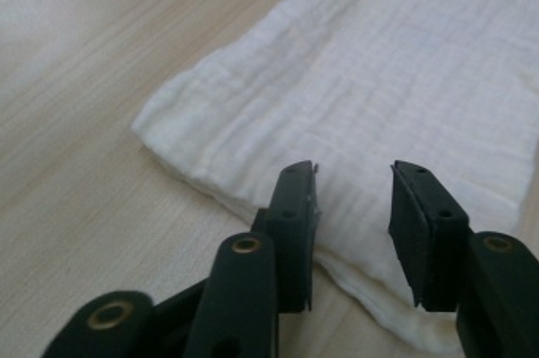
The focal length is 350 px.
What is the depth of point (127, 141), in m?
0.13
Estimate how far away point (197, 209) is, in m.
0.12
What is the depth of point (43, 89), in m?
0.13
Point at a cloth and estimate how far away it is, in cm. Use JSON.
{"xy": [390, 68], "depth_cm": 16.5}
